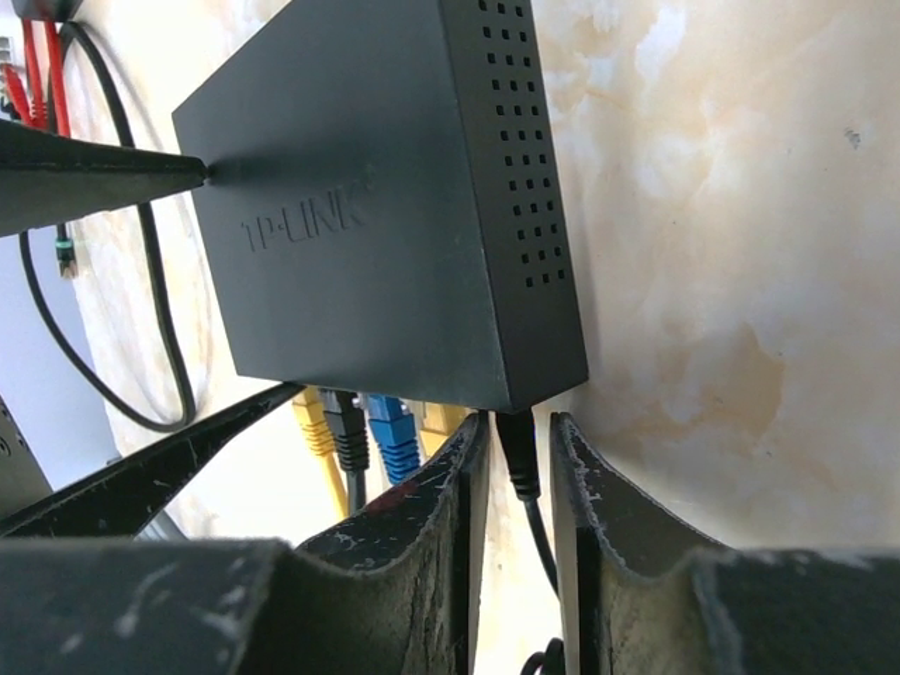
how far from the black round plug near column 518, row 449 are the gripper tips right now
~0.9 cm.
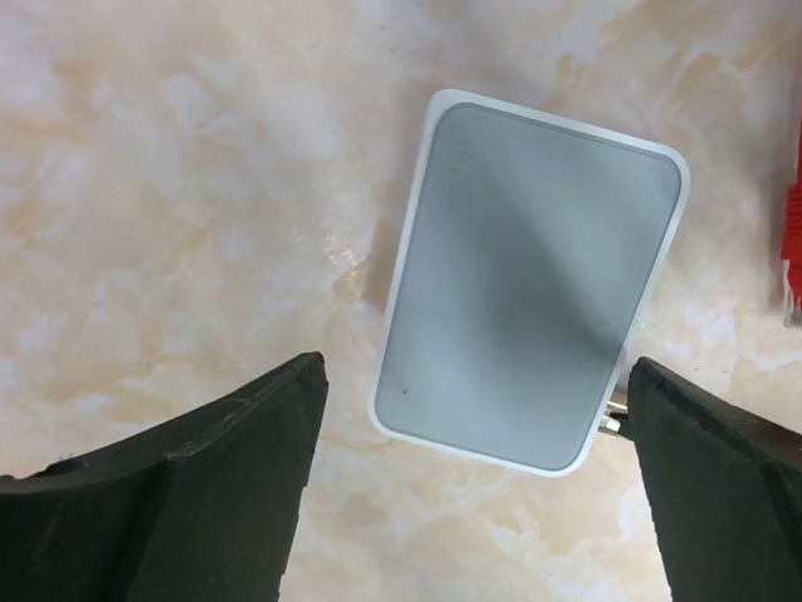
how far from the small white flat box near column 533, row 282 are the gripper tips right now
~3.0 cm.
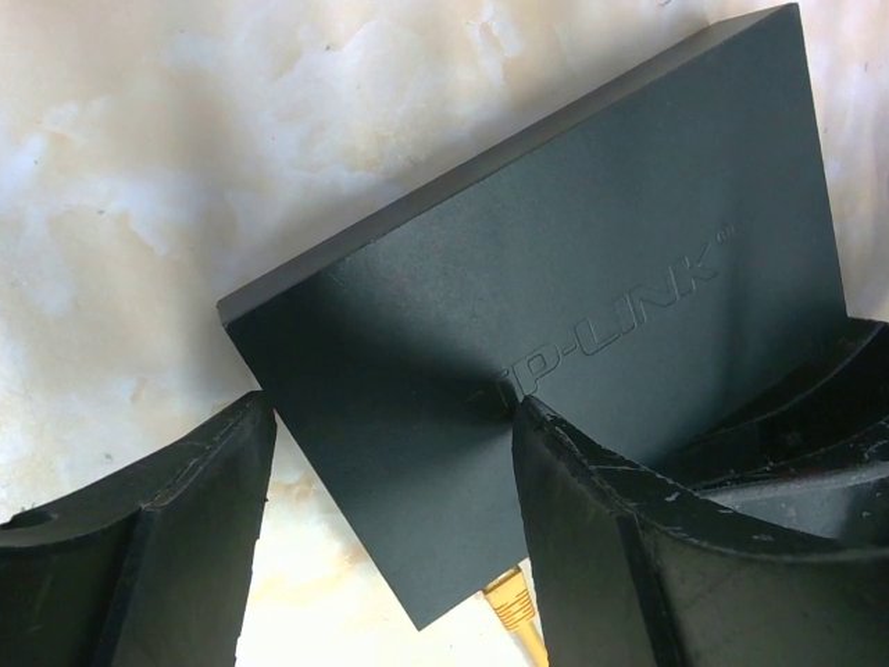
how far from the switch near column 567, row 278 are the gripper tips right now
~5.5 cm.
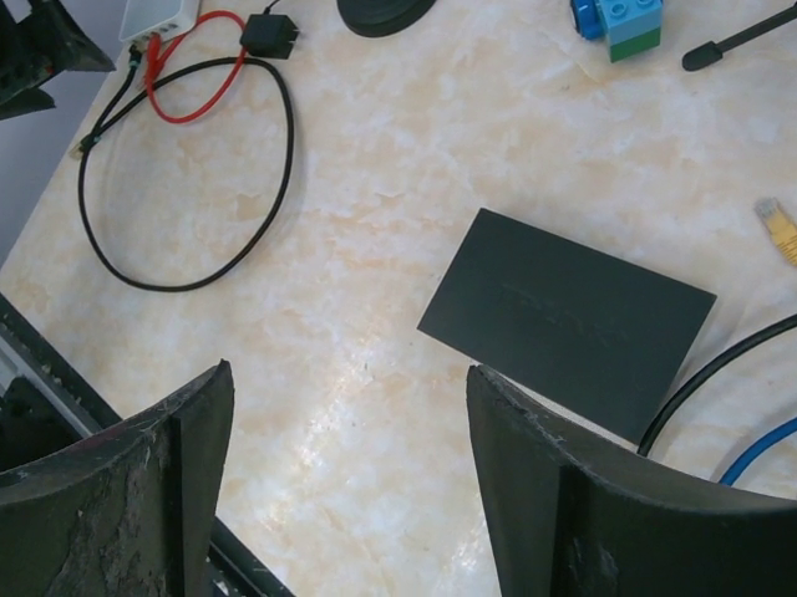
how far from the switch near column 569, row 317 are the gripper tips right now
~23.5 cm.
